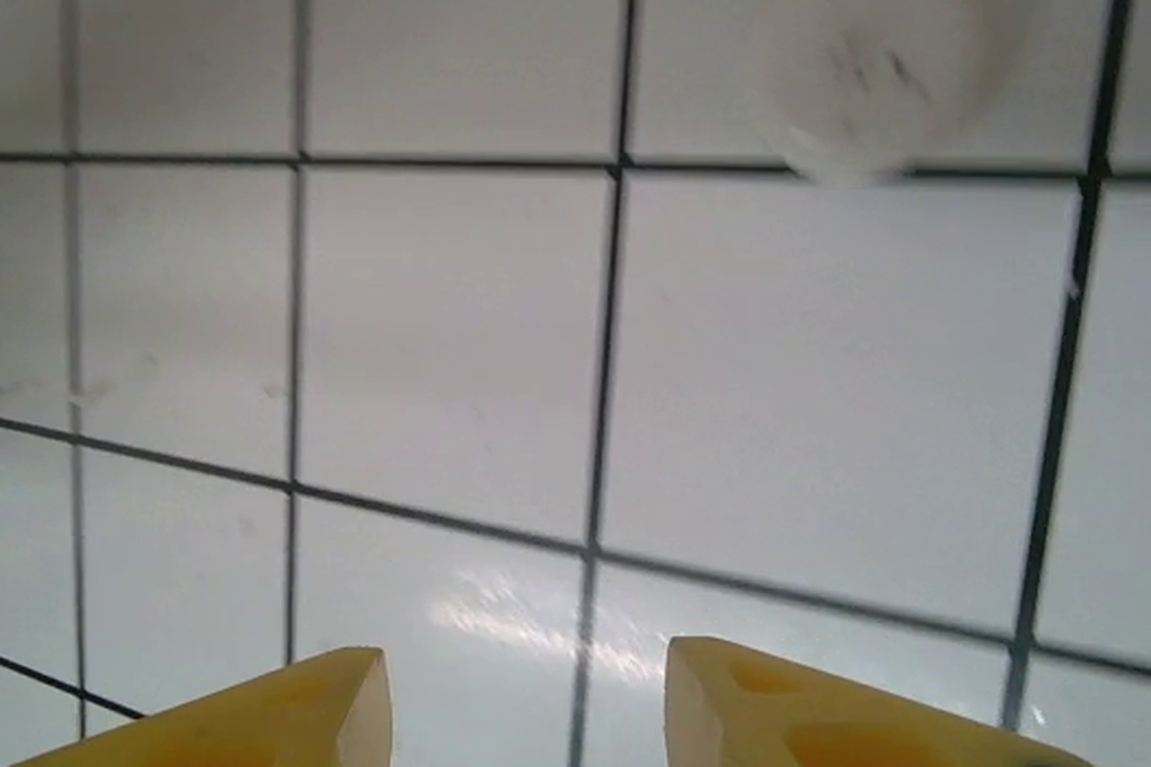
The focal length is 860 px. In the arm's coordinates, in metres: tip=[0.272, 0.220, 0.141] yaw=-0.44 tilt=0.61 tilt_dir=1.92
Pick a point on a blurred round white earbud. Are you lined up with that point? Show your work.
Blurred round white earbud: at (877, 38)
Where the gripper would land if lowered straight down: (756, 486)
Offset right in the picture ≈ 0.029 m
Offset up in the picture ≈ 0.094 m
Picture right, in the arm's axes = (cos(yaw), sin(yaw)) = (cos(-0.44), sin(-0.44)) = (0.905, -0.426)
Picture up, in the arm's axes = (-sin(yaw), cos(yaw)) = (0.426, 0.905)
Move = offset right * picture right + offset up * picture up = 0.029 * (0.905, -0.426) + 0.094 * (0.426, 0.905) = (0.066, 0.073) m
New position = tip + move = (0.272, 0.220) + (0.066, 0.073) = (0.338, 0.293) m
Distance to move = sqrt(0.066^2 + 0.073^2) = 0.098 m
Lined up (within 0.02 m)? 0.098 >= 0.02, so no
